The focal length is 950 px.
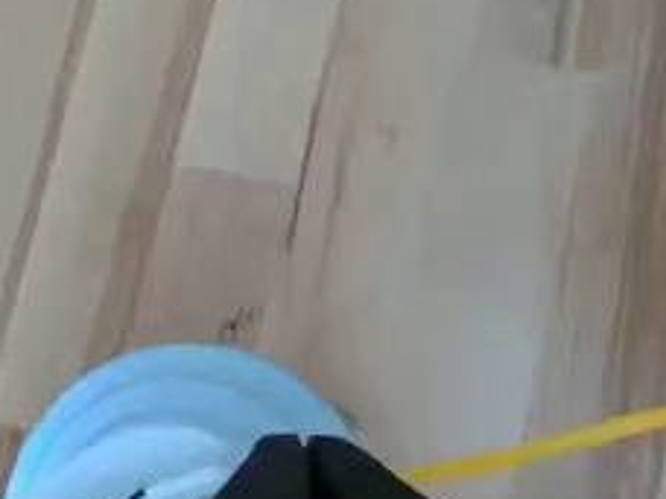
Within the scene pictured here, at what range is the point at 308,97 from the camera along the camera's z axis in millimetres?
333

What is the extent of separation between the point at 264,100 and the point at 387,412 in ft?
0.377

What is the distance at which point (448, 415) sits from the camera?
12.31 inches

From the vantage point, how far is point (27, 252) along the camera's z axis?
1.077 feet

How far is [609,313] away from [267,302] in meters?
0.111

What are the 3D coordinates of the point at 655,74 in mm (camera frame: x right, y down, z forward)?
(104, -57, 328)

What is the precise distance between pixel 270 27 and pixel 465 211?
0.094 m

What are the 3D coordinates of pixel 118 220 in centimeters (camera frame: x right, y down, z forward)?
(-7.6, -1.0, 32.9)

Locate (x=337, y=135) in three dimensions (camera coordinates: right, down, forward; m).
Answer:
(0.001, -0.038, 0.331)

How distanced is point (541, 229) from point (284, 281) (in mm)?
86

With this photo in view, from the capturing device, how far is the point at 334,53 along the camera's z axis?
0.335m

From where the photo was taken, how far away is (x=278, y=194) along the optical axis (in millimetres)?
328

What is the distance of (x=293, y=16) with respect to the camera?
33.9 cm

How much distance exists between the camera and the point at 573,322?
0.316 m

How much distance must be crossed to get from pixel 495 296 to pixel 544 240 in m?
0.024

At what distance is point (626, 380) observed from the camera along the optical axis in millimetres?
312

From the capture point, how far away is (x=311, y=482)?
90mm

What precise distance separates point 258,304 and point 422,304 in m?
0.055
